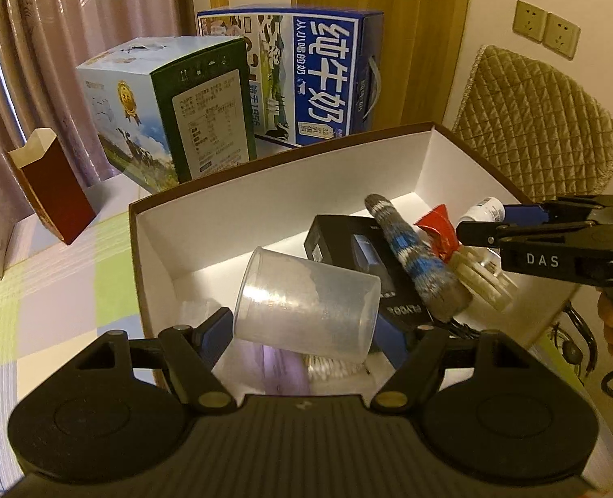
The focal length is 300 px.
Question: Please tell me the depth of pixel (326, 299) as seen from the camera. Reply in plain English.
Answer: In camera coordinates, pixel (326, 299) has a depth of 14.8 cm.

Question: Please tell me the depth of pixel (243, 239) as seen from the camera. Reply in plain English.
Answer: In camera coordinates, pixel (243, 239) has a depth of 31.6 cm.

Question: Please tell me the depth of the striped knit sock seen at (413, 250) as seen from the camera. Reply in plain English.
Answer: In camera coordinates, the striped knit sock seen at (413, 250) has a depth of 25.9 cm.

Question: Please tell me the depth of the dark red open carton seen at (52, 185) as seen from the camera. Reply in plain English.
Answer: In camera coordinates, the dark red open carton seen at (52, 185) has a depth of 28.0 cm.

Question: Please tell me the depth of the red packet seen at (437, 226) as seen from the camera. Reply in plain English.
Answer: In camera coordinates, the red packet seen at (437, 226) has a depth of 32.3 cm.

